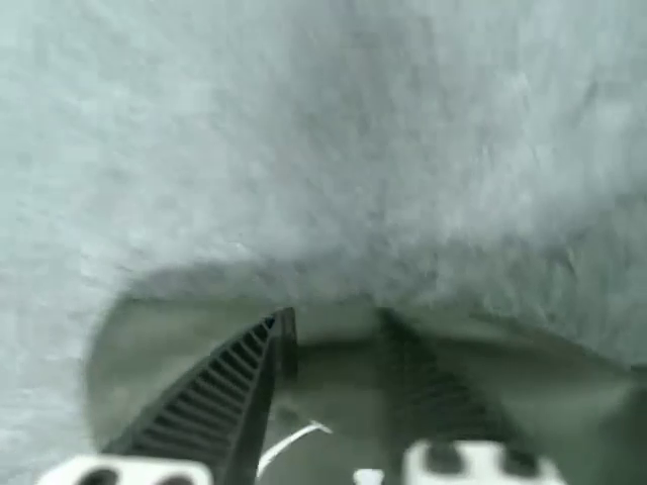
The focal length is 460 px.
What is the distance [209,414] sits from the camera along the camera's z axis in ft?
0.296

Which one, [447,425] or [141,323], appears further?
[141,323]

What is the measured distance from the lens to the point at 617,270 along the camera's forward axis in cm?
20.8

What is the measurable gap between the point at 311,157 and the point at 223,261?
6.3 centimetres

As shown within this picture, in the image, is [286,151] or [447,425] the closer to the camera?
[447,425]

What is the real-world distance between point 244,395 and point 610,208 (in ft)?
0.621

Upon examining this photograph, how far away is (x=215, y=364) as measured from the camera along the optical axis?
10.6cm

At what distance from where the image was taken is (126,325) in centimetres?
21.2

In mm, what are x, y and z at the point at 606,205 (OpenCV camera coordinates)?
(128, -17, 207)

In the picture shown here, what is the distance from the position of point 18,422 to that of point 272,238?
0.498 feet

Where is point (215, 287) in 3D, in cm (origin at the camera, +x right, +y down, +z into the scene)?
(-4.9, 2.0, 21.3)

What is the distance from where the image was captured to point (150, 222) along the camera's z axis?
0.213 metres

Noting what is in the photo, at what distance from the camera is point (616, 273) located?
0.682 ft

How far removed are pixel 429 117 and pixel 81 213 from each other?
0.547 feet

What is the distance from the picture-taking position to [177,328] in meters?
0.202

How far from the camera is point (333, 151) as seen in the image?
0.209 m

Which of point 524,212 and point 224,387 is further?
point 524,212

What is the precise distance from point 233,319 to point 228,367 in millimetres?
104

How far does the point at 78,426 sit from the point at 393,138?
0.201 metres

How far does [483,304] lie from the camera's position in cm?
21.0

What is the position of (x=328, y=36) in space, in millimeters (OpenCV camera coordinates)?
(3, -94, 208)
